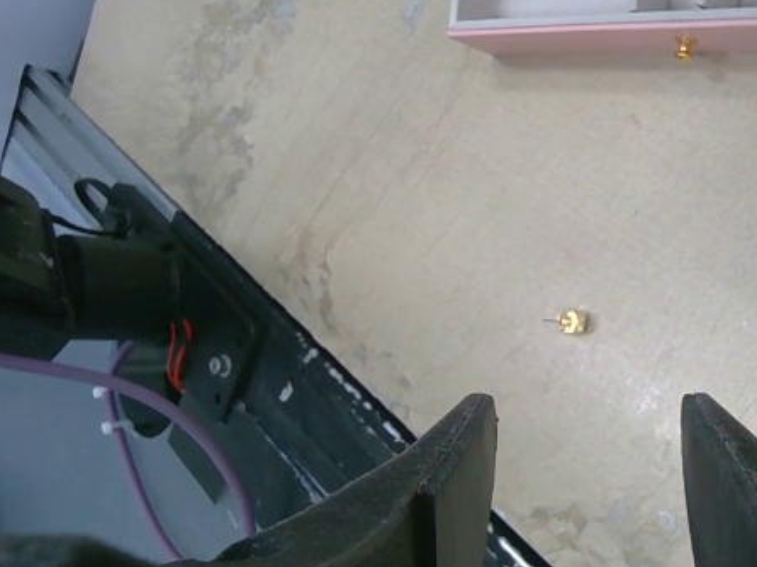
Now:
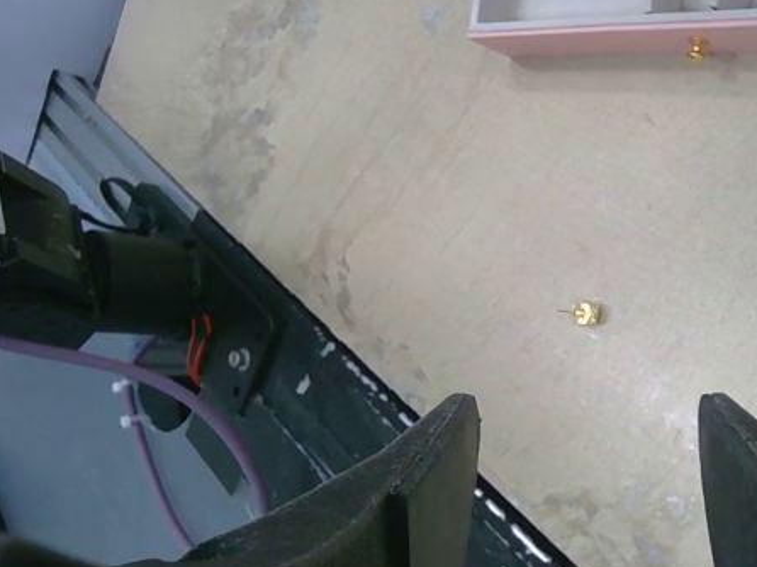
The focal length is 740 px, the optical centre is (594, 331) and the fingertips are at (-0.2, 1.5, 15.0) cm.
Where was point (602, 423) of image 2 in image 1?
[590, 435]
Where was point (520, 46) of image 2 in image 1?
[501, 44]
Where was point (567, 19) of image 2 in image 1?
[550, 17]
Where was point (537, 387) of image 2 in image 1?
[523, 397]
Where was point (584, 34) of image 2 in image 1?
[567, 33]
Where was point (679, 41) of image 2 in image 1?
[666, 40]
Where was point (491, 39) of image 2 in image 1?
[472, 38]
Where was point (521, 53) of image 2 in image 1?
[503, 51]
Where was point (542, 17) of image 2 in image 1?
[524, 15]
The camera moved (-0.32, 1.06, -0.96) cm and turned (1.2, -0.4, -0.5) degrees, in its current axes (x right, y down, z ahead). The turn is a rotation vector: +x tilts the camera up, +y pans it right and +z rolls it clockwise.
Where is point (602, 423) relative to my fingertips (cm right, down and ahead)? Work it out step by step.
In image 1: (590, 435)
Lens distortion: small
Without the rotation = (590, 435) rotated by (-1.2, 0.4, 0.5) degrees = (594, 451)
Parallax in y = 451 - 423 = 28 px
Pixels from centre = 451 - 331 = 120 px
Depth = (focal length × move down - pixels from centre × move ahead) / parallax = (740 × 1.06 - 120 × (-0.96)) / 28 = (784.4 - (-115.2)) / 28 = 899.6 / 28 = 32.1 cm
Right of the camera = (x - centre x) × depth / focal length = (602 - 594) × 32.1 / 740 = 0.3 cm
Down from the camera = (y - centre y) × depth / focal length = (423 - 331) × 32.1 / 740 = 4.0 cm
From the fingertips = (right, down, depth) - fingertips = (0.3, 4.0, 32.1) - (-0.2, 1.5, 15.0) = (0.5, 2.5, 17.1) cm
Would the fingertips close on that exact spot? no
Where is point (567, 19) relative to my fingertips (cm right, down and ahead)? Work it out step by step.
In image 1: (550, 17)
Lens distortion: small
Without the rotation = (550, 17) rotated by (-1.2, 0.4, 0.5) degrees = (558, 35)
Parallax in y = 35 - 19 = 16 px
Pixels from centre = 35 - 331 = -296 px
Depth = (focal length × move down - pixels from centre × move ahead) / parallax = (740 × 1.06 - (-296) × (-0.96)) / 16 = (784.4 - 284.16) / 16 = 500.24 / 16 = 31.3 cm
Right of the camera = (x - centre x) × depth / focal length = (567 - 594) × 31.3 / 740 = -1.1 cm
Down from the camera = (y - centre y) × depth / focal length = (19 - 331) × 31.3 / 740 = -13.2 cm
From the fingertips = (right, down, depth) - fingertips = (-1.1, -13.2, 31.3) - (-0.2, 1.5, 15.0) = (-0.9, -14.7, 16.3) cm
Would the fingertips close on that exact spot? no
